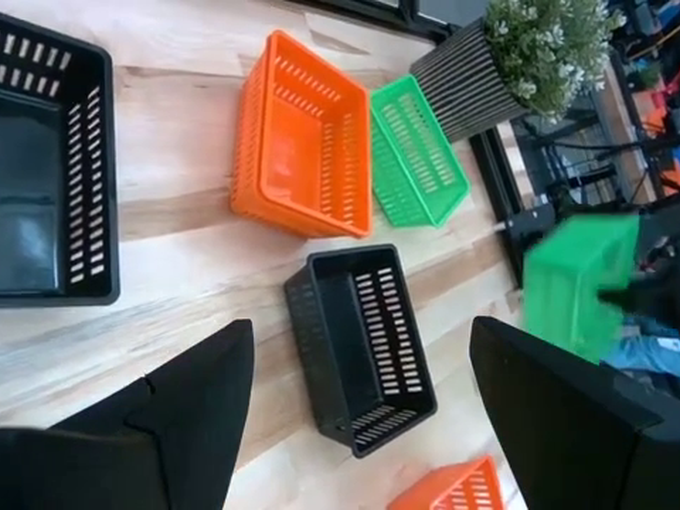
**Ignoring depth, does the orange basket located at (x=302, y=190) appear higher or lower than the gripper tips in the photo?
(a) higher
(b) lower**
a

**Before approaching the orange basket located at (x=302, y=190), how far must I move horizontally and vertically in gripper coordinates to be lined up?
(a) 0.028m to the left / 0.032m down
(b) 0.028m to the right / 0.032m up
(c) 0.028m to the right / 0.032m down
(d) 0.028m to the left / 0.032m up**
a

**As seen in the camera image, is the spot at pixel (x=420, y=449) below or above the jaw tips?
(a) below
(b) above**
a

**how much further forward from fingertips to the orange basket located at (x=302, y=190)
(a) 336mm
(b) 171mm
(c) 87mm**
a

